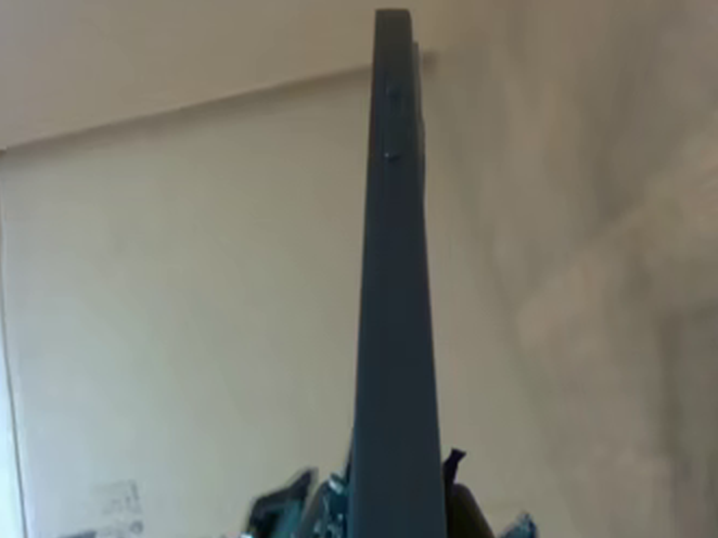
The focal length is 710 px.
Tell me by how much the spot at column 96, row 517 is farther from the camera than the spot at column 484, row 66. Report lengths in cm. 24.7
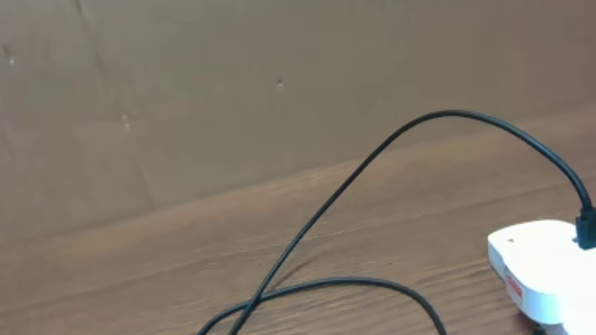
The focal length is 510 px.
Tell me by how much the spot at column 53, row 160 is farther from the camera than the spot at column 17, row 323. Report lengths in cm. 14.1
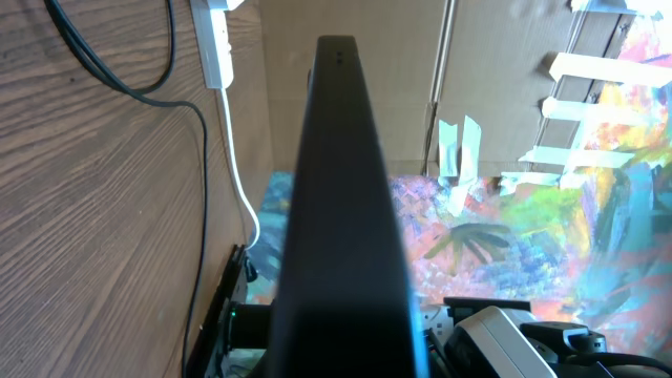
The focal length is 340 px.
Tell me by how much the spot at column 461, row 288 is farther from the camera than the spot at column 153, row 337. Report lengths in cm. 93.0
